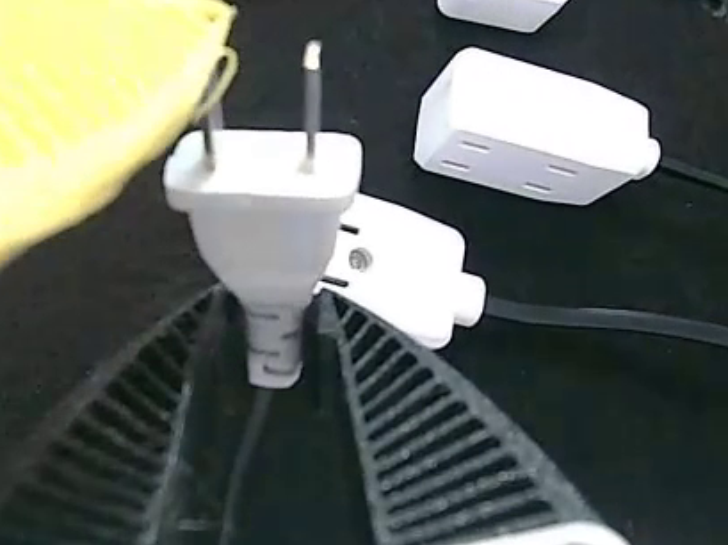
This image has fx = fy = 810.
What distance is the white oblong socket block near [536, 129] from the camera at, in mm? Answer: 178 millimeters
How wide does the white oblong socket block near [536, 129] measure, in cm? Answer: 3.1 centimeters
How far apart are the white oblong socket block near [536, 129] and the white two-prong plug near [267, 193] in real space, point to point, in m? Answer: 0.093 meters
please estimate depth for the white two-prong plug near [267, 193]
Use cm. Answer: 10.3 centimeters
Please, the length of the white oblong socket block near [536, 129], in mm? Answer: 57 millimeters
